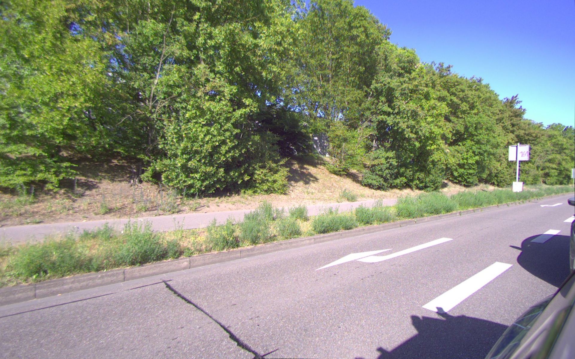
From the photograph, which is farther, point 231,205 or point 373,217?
point 231,205

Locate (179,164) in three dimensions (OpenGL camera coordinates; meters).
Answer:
(-3.41, 0.38, -9.69)

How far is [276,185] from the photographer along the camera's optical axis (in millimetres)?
13029

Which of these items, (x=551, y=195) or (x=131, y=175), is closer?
(x=131, y=175)

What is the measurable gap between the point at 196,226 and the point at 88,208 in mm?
3267

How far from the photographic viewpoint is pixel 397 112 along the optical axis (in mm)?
18365

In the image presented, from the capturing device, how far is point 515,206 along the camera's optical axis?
1678 cm

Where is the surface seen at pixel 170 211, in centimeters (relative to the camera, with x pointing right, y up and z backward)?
(-345, -102, -904)

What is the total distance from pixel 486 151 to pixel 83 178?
2958cm

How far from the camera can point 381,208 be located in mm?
10785

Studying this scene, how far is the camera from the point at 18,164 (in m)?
8.24

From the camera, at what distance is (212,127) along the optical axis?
33.2ft

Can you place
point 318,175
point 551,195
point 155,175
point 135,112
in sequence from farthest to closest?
point 551,195, point 318,175, point 155,175, point 135,112

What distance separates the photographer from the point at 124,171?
10.7 metres

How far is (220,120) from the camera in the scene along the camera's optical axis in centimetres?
1080

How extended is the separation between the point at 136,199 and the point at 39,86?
3658 millimetres

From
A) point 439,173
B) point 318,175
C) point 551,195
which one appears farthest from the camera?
point 551,195

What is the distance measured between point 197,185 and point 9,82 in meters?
5.72

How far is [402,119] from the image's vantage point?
1617 cm

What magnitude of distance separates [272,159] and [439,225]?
7.18 metres

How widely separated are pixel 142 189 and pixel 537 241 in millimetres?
11352

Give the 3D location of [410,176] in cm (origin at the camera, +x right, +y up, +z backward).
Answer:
(844, -2, -1986)

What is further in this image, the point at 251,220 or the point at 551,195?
the point at 551,195
